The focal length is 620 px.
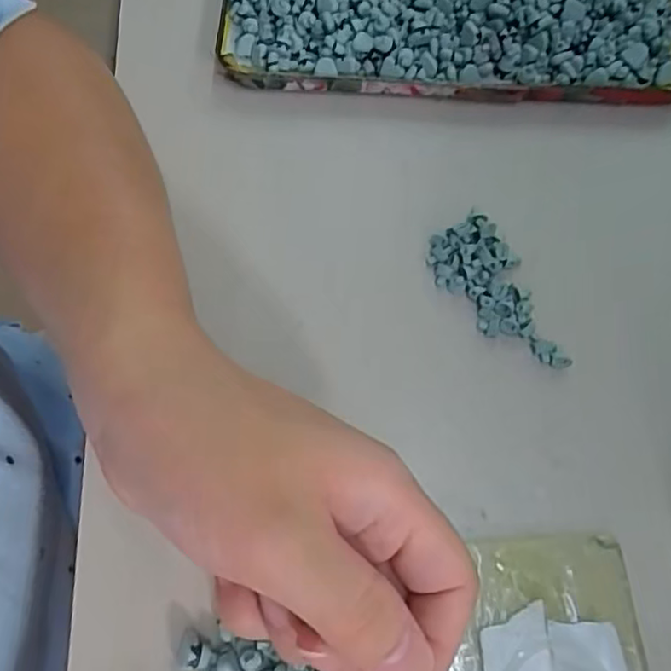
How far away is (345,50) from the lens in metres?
0.30

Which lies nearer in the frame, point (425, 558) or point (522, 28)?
point (425, 558)

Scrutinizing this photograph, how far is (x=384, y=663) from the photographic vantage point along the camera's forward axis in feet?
0.53

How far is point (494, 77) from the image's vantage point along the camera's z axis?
312 mm

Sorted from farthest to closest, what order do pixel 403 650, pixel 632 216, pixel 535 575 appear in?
pixel 632 216, pixel 535 575, pixel 403 650

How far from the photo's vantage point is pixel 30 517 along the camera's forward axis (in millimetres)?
270

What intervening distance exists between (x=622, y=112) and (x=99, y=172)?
9.97 inches

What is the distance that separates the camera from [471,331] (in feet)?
0.89

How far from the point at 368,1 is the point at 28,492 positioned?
29.3 cm

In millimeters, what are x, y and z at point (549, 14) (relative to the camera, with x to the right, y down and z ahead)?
(111, -167, 314)

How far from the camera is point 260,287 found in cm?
26.7

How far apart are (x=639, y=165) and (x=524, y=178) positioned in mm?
57

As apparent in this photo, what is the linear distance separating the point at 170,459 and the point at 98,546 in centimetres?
10.2

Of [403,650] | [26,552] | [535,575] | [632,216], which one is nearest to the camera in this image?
[403,650]

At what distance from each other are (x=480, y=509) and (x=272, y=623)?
0.10m

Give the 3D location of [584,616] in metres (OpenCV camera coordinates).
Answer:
(0.088, 0.099, 0.230)

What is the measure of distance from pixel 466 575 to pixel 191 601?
0.361 feet

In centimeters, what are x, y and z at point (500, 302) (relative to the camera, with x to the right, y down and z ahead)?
(7.1, -1.5, 27.0)

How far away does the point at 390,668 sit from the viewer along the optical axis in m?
0.16

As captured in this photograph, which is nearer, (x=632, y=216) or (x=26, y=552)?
(x=26, y=552)

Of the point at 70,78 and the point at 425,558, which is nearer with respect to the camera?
the point at 425,558

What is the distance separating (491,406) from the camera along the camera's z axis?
10.39 inches

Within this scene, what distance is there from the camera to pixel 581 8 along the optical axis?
1.026 ft
